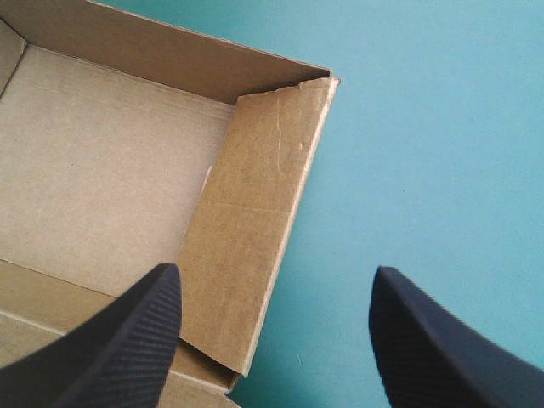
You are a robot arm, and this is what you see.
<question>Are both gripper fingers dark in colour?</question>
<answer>Yes, both are dark.</answer>
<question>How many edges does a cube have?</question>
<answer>Twelve edges</answer>
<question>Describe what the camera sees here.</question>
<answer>An open brown cardboard box takes up the left side of the view, and the part of its inside that shows looks empty. The rest is a plain blue-green surface. Two dark gripper fingers reach in from the bottom edge.</answer>
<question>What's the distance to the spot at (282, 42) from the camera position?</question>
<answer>Depth: 376 mm.</answer>
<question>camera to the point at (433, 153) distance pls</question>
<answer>Somewhere near 352 mm.</answer>
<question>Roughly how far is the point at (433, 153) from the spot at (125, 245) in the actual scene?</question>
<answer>About 262 mm, straight-line.</answer>
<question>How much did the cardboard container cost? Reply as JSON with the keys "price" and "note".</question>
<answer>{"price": null, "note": "The photo can't show what it cost."}</answer>
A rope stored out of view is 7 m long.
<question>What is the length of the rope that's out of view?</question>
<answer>7 m</answer>
